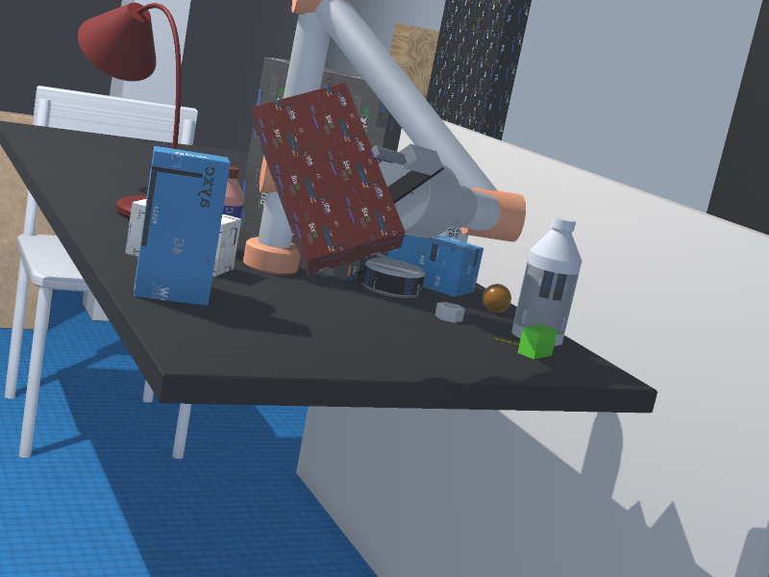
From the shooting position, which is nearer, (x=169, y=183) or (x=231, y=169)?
(x=169, y=183)

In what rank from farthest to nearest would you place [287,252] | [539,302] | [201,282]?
[287,252], [539,302], [201,282]

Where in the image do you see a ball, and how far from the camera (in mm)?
[497,298], 1510 mm

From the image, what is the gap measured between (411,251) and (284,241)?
0.653ft

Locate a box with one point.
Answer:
(442, 263)

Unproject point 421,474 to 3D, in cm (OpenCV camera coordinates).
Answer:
(7.7, 38.7, 230.7)

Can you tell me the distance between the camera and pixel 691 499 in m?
1.592

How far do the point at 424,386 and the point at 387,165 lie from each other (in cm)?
23.8

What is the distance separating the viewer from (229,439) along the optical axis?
3.034m

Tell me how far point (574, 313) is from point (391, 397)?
2.559ft

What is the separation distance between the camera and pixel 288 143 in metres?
1.071

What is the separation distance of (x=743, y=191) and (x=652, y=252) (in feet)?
3.122

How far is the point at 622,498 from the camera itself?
1.729m

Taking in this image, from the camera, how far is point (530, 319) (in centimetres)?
141.2

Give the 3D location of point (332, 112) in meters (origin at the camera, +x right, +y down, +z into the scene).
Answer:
(-0.051, -0.172, 1.088)

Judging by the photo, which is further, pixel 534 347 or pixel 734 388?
pixel 734 388

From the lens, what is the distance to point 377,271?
59.21 inches

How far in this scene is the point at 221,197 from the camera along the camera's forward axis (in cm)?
126.4

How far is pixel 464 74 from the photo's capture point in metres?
2.865
